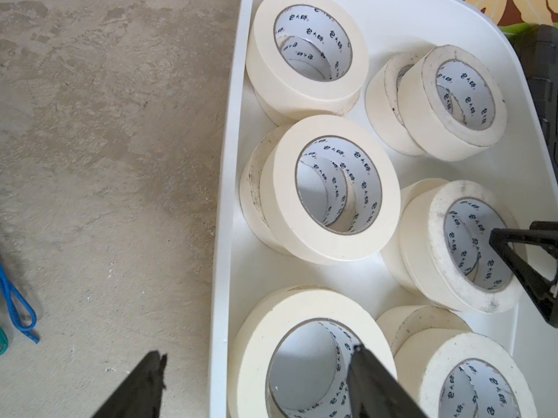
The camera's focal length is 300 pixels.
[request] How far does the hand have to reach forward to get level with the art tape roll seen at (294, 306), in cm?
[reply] ~9.1cm
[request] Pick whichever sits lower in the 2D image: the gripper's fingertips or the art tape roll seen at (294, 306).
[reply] The gripper's fingertips
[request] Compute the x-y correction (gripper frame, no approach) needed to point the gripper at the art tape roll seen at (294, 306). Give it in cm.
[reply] Right: 2.2cm; down: 6.8cm
